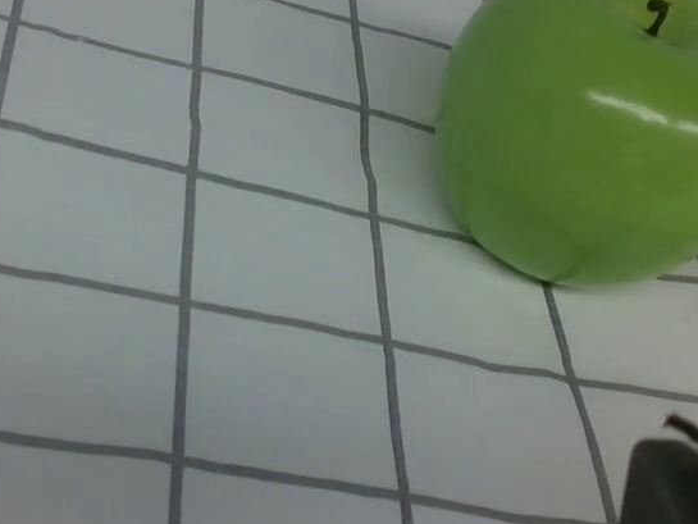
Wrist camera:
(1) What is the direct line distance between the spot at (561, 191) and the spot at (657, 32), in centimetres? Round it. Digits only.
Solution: 4
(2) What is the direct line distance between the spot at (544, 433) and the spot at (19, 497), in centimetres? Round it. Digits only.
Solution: 12
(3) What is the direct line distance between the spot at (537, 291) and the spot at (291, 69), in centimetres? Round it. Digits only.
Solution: 9
